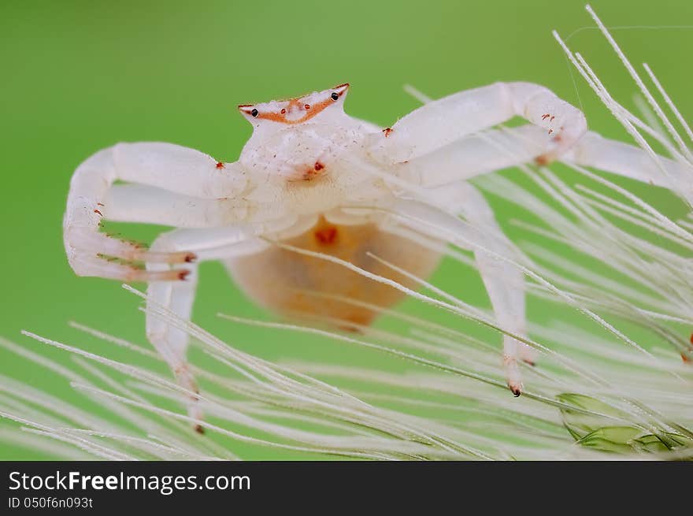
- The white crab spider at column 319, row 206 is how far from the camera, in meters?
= 0.046
